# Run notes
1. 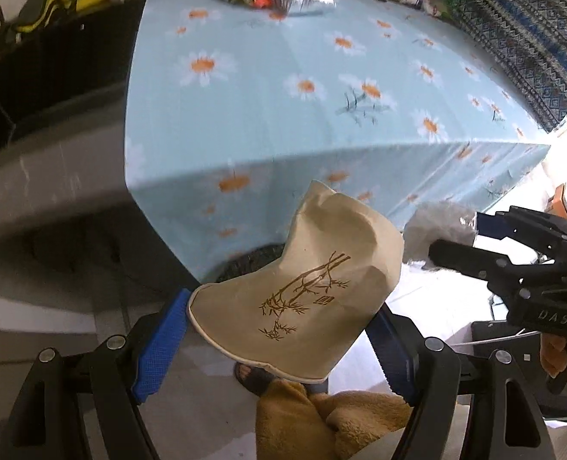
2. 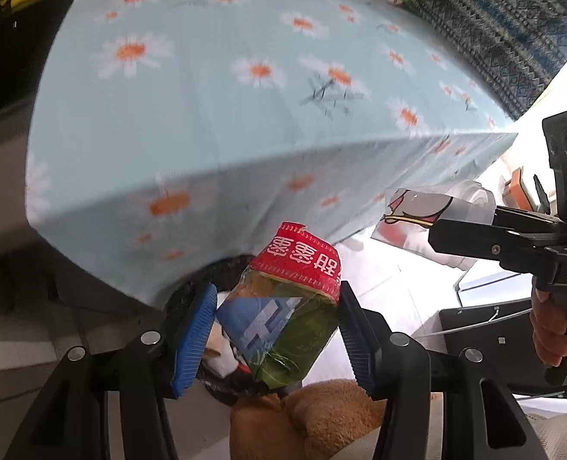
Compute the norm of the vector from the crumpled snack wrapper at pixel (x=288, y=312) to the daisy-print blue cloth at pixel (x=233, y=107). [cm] 12 cm
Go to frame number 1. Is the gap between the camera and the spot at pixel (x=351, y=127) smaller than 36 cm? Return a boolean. True
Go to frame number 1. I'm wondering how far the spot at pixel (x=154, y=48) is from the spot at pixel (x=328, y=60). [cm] 19 cm
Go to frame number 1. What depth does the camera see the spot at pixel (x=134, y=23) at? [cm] 30 cm
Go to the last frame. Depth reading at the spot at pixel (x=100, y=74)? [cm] 13 cm
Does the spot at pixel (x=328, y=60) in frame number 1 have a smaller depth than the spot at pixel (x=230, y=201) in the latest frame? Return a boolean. False
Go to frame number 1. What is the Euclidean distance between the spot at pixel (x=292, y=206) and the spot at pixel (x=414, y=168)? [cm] 16 cm
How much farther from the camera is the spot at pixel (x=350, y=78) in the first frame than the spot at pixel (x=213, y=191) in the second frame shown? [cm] 9 cm
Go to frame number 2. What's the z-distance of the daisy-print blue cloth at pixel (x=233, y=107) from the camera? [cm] 15 cm
